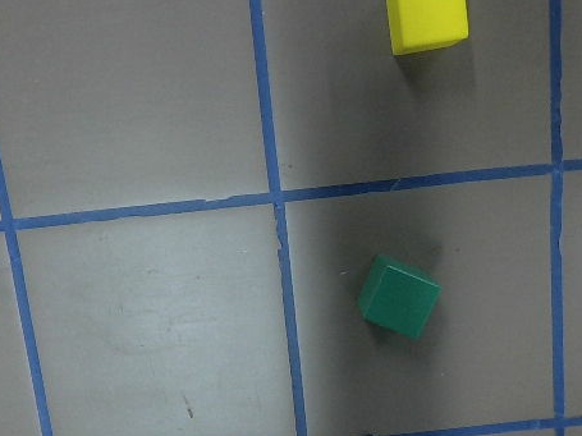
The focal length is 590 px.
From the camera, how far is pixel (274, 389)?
541 mm

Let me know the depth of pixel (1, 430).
541 mm

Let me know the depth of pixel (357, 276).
527 mm

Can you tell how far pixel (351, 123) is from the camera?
507 mm

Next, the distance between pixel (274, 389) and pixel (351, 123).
249 mm

